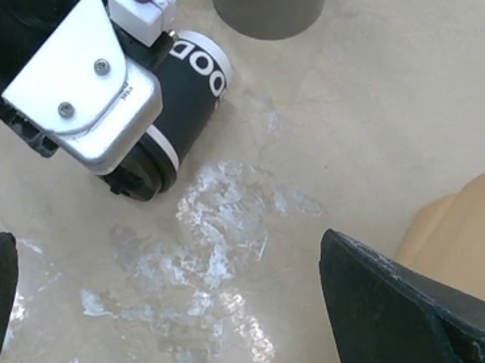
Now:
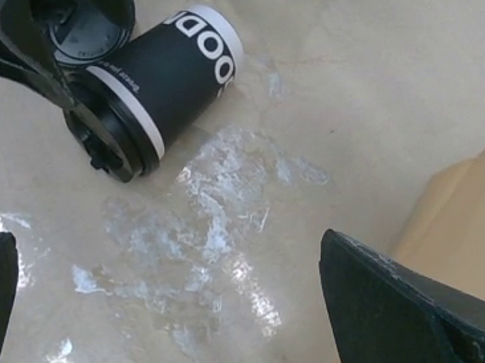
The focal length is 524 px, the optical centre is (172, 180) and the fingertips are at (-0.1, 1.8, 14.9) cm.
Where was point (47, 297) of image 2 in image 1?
[56, 319]
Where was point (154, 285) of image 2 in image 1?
[158, 309]
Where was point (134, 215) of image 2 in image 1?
[140, 242]
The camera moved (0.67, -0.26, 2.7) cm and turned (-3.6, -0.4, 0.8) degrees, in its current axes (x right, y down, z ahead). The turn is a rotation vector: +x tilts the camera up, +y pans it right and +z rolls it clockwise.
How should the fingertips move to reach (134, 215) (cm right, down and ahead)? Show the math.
Match in image 1: (140, 242)
Lens distortion: small, but the point shifts too little to triangulate reliably
Estimated depth ~ 39.3 cm
Right of the camera = (x - centre x) * depth / focal length = (134 - 172) * 39.3 / 524 = -2.8 cm
Down from the camera = (y - centre y) * depth / focal length = (215 - 180) * 39.3 / 524 = 2.6 cm
Offset = (right, down, depth) - fingertips = (-2.8, 2.6, 39.3) - (-0.1, 1.8, 14.9) = (-2.7, 0.8, 24.4) cm
Between the fingers? no
